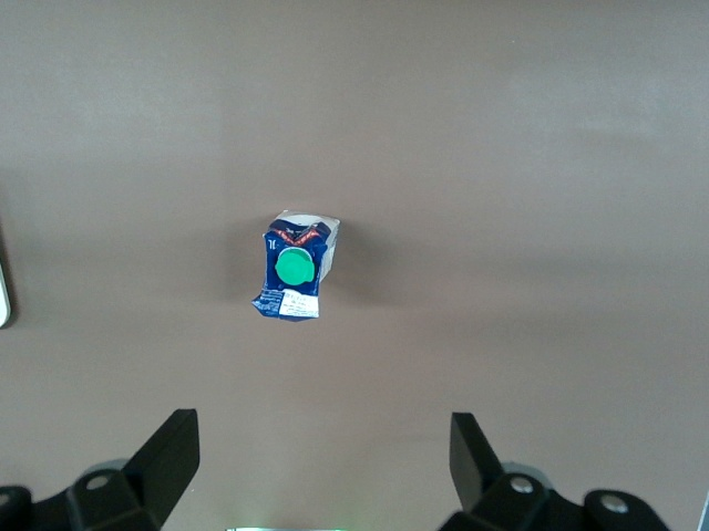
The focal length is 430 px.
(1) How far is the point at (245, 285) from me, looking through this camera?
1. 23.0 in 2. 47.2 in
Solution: 1.
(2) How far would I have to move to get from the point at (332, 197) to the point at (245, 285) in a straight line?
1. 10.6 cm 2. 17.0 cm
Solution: 2.
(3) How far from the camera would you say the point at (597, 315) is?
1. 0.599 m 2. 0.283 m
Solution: 1.
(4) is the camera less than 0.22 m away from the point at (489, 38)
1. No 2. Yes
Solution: 1.
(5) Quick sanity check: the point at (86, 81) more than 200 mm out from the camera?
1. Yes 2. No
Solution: 1.
